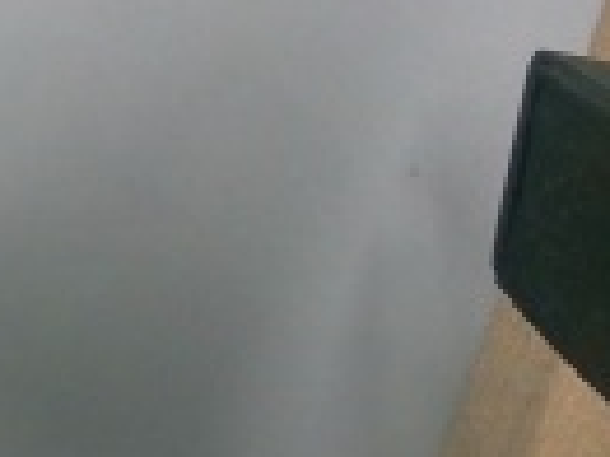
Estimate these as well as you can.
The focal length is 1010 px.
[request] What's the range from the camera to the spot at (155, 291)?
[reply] About 12cm.
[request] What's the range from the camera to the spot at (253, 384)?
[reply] About 12cm.
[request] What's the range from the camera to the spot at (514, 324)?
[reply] About 12cm.
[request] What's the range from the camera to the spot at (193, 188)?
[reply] About 13cm.
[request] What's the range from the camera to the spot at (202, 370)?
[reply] About 12cm.
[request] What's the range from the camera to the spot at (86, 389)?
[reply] About 12cm.
